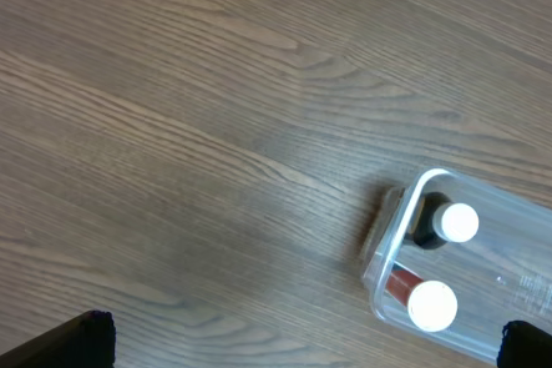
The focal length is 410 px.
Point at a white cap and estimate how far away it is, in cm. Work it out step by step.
Pixel: (433, 305)
Endpoints: (432, 281), (432, 331)
Apparent span = 331 - 281 = 50 px
Physical span ≈ 3.4 cm
Depth = focal length * physical span / apparent span = 410 * 3.4 / 50 = 27.9 cm
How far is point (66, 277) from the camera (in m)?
0.385
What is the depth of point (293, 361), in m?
0.406
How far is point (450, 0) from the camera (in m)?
0.432
